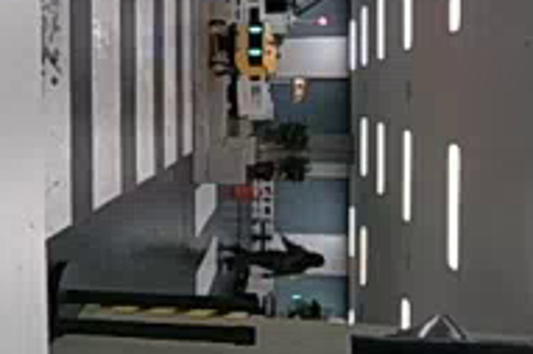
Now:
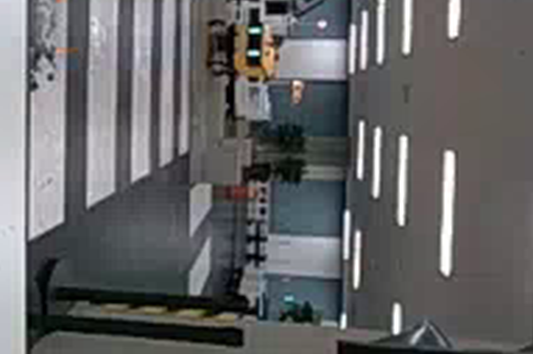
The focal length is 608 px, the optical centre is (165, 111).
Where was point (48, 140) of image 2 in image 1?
[54, 143]
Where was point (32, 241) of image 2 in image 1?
[47, 241]
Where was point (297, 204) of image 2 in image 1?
[301, 203]
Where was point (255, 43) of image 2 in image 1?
[256, 42]
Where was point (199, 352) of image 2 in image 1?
[210, 352]
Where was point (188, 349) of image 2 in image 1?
[199, 349]
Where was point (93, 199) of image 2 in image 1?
[99, 201]
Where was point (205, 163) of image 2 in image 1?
[209, 162]
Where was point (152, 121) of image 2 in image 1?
[155, 122]
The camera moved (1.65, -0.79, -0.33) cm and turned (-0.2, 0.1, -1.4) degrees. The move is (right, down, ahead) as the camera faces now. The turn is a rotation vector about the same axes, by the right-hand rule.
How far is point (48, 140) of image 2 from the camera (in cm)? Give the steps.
Same point in image 1: (54, 143)
Lens distortion: small
With the camera's turn undone = (54, 143) rotated by (0.2, -0.1, 1.4) degrees = (52, 138)
Shift in x = 52 - 48 = 4 px, too small to triangulate
Estimated depth ≈ 265.5 cm
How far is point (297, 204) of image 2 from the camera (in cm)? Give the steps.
Same point in image 1: (301, 203)
Lens distortion: small
With the camera's turn undone = (301, 203) rotated by (0.2, -0.1, 1.4) degrees = (298, 204)
Shift in x = 298 - 297 = 1 px, too small to triangulate
Estimated depth ≈ 1212.2 cm
